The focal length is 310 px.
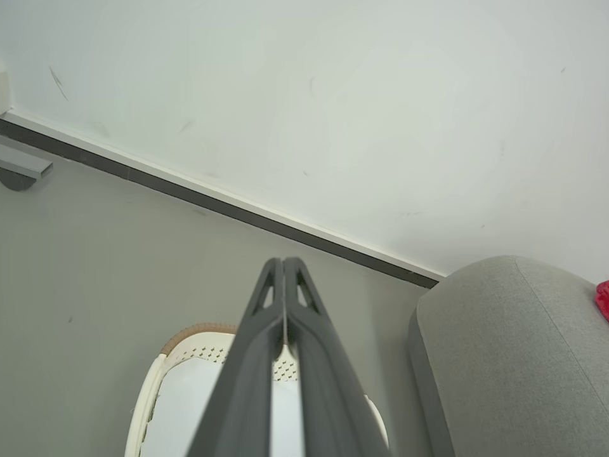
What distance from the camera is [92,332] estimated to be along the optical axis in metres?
0.463

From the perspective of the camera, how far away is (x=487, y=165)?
2.417ft

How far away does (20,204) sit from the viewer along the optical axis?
55.5cm

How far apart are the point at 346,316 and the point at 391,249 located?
0.252 metres

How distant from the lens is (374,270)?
3.102ft

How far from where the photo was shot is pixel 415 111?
657mm

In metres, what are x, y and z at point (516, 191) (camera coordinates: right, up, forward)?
(0.506, 0.088, 0.779)

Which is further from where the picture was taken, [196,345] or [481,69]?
[481,69]

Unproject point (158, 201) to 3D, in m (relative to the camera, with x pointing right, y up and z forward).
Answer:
(-0.360, 0.067, 0.735)

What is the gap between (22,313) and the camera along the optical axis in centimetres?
43.2

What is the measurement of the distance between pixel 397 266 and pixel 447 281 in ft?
0.837

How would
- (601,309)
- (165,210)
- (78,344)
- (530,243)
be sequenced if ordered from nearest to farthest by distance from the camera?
(78,344), (601,309), (165,210), (530,243)

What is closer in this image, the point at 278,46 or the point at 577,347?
the point at 577,347

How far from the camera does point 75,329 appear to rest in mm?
455

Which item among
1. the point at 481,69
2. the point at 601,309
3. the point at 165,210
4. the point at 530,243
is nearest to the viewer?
the point at 601,309

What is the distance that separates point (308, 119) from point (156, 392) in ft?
1.843

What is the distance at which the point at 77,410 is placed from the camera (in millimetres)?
383

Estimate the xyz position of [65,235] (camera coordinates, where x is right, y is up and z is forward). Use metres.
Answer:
(-0.466, -0.013, 0.558)

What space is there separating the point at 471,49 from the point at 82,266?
815 millimetres

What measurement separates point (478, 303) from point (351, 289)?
1.062 feet

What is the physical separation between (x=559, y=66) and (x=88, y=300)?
3.132 ft

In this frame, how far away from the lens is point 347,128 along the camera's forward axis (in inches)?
26.59

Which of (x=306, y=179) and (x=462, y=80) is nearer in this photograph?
(x=462, y=80)
